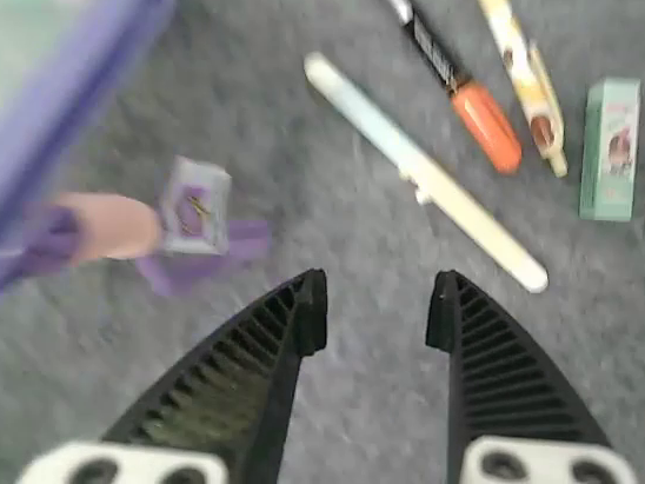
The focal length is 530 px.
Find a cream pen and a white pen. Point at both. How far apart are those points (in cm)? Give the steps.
Cream pen: pixel (510, 47), depth ~ 23.3 cm
White pen: pixel (421, 172), depth ~ 23.1 cm
Gap in the image plane ~ 6.7 cm
Depth gap = 23.3 - 23.1 = 0.2 cm
Total distance = sqrt(gap in the image plane**2 + depth gap**2) = sqrt(6.7**2 + 0.2**2) = 6.7 cm
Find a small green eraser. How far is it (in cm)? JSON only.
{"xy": [610, 148], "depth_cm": 22.7}
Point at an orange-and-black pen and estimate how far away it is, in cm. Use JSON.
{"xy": [426, 42], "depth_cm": 23.6}
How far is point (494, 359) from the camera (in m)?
0.099
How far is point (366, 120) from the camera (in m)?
0.232
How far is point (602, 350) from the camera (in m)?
0.240
